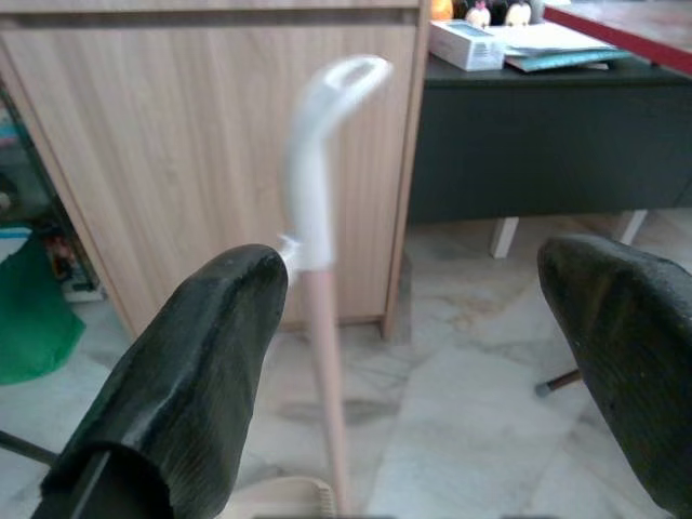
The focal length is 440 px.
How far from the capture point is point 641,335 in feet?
0.224

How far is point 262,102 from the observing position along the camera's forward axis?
0.659m

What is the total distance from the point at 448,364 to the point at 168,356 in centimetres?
100.9

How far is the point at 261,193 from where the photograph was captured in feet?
2.492

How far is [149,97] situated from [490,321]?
90.7 centimetres

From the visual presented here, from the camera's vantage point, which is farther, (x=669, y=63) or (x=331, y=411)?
(x=669, y=63)

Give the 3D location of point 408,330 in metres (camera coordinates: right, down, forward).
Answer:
(0.156, 0.179, 1.088)

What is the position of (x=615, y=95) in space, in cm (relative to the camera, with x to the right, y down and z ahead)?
(56.3, -34.0, 90.1)

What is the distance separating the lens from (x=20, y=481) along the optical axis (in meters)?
0.793

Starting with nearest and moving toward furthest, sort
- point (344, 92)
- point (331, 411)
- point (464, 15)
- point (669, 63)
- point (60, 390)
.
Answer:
point (344, 92)
point (331, 411)
point (669, 63)
point (60, 390)
point (464, 15)

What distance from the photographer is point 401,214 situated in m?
0.824

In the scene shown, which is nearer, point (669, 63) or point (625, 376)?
point (625, 376)

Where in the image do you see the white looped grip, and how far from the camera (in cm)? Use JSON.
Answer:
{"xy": [320, 195], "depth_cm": 21.7}

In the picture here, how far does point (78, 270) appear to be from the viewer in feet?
3.524

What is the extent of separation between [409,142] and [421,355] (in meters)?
0.521

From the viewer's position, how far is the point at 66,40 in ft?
1.879

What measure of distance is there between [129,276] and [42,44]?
1.354ft

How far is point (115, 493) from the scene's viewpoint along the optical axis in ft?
0.176
